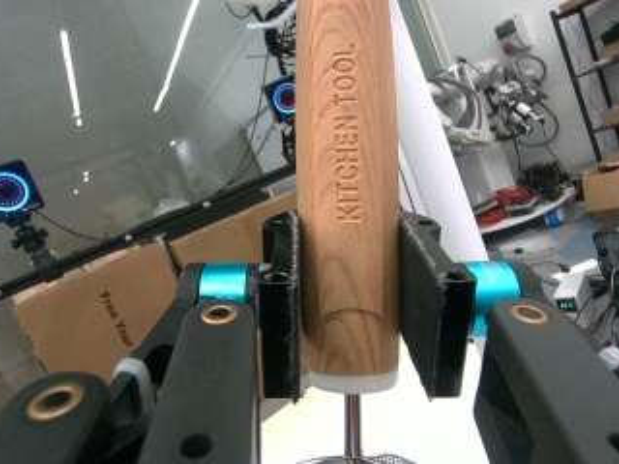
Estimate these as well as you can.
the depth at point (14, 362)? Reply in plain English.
The range from the camera to point (14, 362) is 2.63 metres.
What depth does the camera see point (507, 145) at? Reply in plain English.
In camera coordinates, point (507, 145) has a depth of 3.04 metres.
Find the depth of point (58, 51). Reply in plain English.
The estimated depth of point (58, 51) from the camera is 2.61 metres.
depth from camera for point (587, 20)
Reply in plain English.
Point (587, 20) sits 2.55 metres from the camera.
